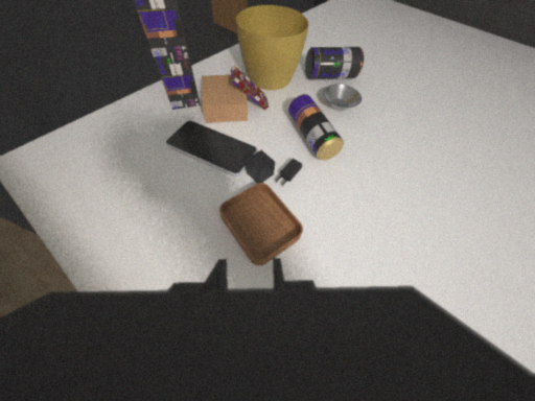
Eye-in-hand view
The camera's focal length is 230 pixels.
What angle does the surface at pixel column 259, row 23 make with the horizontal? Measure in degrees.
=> 84 degrees
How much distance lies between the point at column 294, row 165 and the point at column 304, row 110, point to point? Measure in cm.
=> 11.2 cm
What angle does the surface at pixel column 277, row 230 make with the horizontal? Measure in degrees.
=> 0 degrees
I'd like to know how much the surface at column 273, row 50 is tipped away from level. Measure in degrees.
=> 86 degrees
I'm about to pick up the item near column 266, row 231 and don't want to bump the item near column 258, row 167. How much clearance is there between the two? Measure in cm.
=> 1.0 cm
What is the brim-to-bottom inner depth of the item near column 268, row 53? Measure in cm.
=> 11.4 cm
